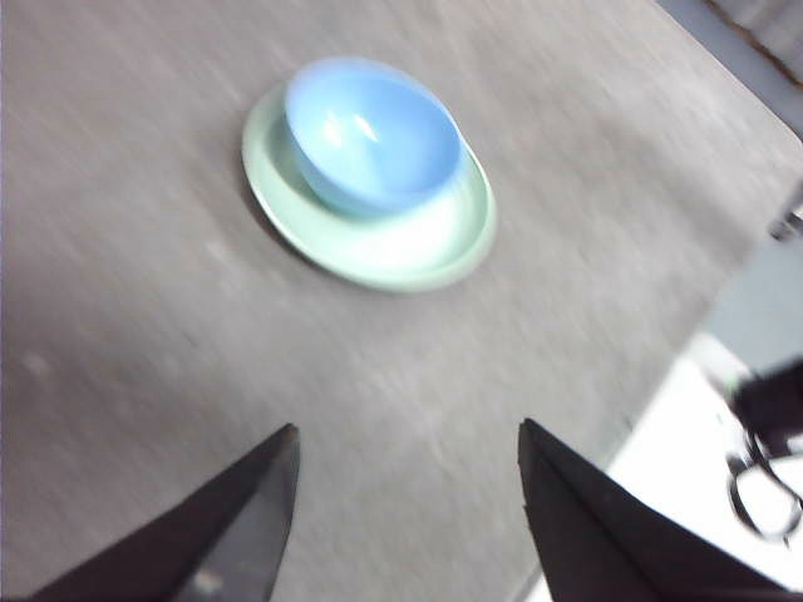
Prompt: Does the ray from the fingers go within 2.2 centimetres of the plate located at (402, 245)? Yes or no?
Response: no

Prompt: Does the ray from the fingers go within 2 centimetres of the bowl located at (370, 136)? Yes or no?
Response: no

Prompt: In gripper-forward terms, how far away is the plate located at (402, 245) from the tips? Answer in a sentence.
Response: The along-axis distance from the fingertips to the plate located at (402, 245) works out to 33.0 centimetres.

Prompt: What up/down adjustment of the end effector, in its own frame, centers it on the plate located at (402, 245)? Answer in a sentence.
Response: The up/down offset of the plate located at (402, 245) from the tool axis, in gripper coordinates, is 4.4 centimetres down.

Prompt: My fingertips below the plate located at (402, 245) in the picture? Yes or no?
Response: Yes.

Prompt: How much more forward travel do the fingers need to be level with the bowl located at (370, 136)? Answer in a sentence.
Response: For the fingertips to be even with the bowl located at (370, 136), the arm must advance 39.9 centimetres.

